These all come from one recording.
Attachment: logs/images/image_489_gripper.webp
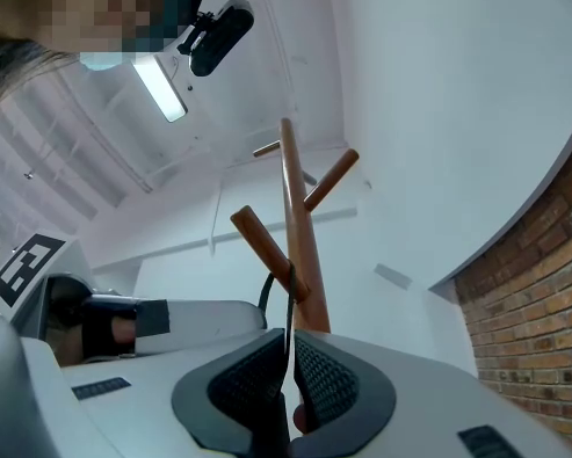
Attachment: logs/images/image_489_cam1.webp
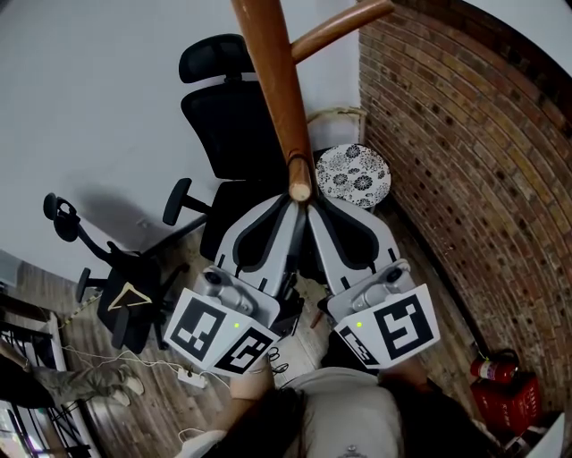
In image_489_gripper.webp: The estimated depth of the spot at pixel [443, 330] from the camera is 58.7 cm.
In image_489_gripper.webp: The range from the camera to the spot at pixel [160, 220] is 190.5 cm.
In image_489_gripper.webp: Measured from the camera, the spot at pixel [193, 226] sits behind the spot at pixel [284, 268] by 153.6 cm.
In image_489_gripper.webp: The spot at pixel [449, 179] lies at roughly 51.6 cm from the camera.
